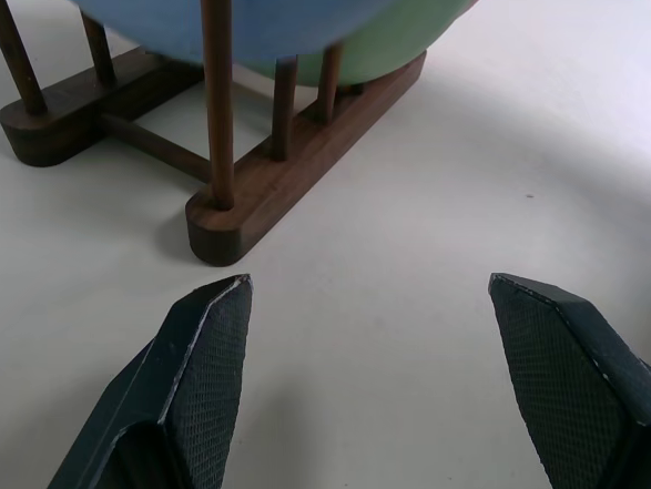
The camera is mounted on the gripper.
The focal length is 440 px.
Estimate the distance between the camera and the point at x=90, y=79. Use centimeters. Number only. 20.7
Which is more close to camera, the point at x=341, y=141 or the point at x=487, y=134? point at x=341, y=141
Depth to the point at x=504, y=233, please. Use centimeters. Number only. 20.4
